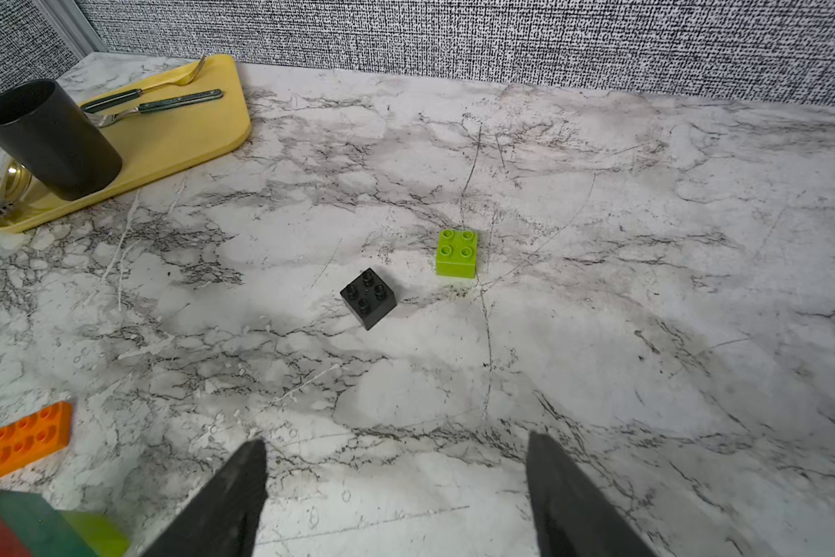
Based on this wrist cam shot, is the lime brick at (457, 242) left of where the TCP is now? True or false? false
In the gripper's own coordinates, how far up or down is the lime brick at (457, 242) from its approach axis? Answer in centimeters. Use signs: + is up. -4.7
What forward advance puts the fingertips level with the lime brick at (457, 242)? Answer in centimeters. 22.0
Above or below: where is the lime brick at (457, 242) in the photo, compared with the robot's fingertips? above
